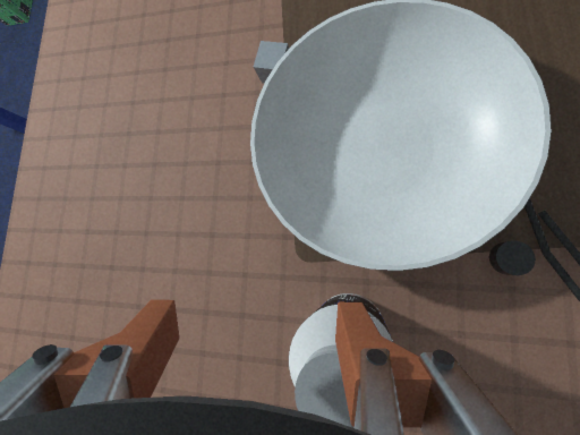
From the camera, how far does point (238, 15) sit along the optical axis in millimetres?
313

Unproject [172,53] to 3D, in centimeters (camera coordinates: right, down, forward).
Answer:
(-12.0, -16.7, 32.3)

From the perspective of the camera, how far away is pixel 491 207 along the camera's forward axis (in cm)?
20.8

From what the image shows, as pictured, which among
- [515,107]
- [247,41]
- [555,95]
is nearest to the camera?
[515,107]

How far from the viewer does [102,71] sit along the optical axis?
34.0cm

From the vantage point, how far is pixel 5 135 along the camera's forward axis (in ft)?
4.284

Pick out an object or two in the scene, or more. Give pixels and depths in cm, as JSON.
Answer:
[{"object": "bottle", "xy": [324, 366], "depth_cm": 11.7}, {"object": "bowl", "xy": [400, 134], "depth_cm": 25.5}, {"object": "cube", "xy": [269, 58], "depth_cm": 26.9}, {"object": "cap", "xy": [512, 258], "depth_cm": 21.6}]

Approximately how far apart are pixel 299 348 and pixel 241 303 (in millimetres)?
127

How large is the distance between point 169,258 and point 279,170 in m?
0.132

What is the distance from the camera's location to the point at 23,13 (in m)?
1.353

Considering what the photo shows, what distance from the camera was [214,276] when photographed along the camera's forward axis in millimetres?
276

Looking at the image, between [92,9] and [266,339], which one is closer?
[266,339]

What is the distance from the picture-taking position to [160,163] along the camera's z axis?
306mm

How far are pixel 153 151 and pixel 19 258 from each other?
0.594ft

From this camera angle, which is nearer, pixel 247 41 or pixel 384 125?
pixel 384 125

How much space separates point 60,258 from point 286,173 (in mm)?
246

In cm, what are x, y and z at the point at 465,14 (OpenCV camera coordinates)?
(11.9, -13.8, 21.5)

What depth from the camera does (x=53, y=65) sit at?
1.174 ft
